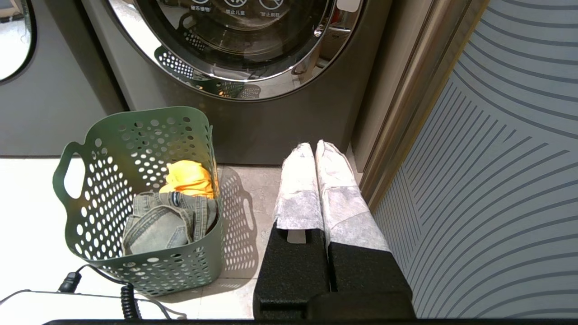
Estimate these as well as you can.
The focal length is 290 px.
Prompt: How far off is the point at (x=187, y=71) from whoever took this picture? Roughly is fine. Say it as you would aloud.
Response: seventy-two centimetres

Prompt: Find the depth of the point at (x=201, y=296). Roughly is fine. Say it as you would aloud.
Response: seventy-three centimetres

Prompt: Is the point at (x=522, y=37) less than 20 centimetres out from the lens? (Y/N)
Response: N

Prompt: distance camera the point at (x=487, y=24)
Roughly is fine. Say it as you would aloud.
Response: twenty-nine centimetres

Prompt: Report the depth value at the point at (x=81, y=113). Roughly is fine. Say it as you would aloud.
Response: eighty-five centimetres

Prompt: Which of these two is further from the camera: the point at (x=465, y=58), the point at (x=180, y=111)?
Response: the point at (x=180, y=111)

